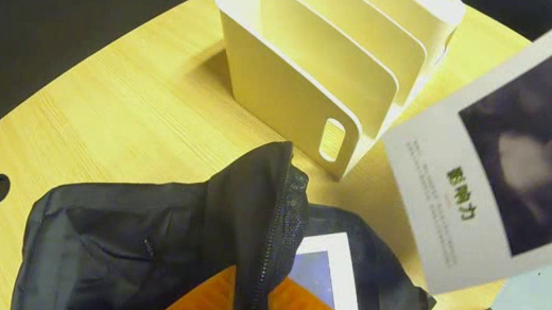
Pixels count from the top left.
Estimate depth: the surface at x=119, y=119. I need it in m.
0.470 meters.
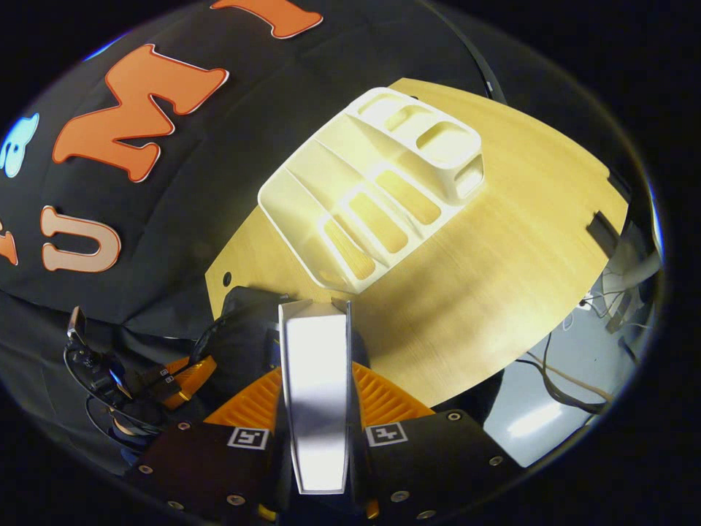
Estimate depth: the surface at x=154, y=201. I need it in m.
0.422 meters.
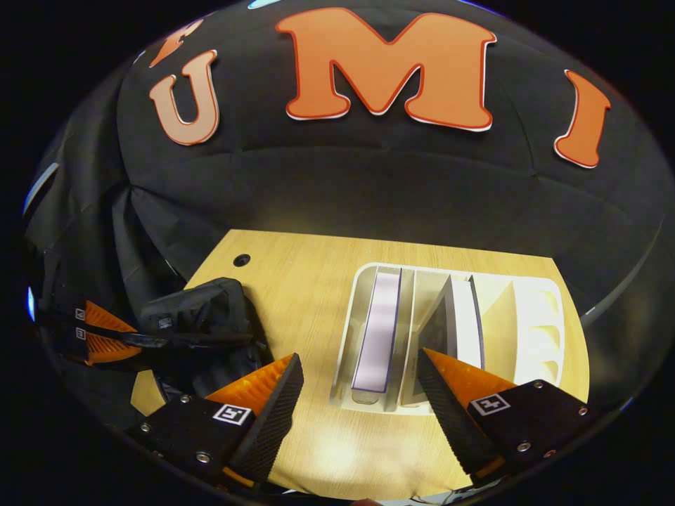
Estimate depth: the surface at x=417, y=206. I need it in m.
0.500 meters.
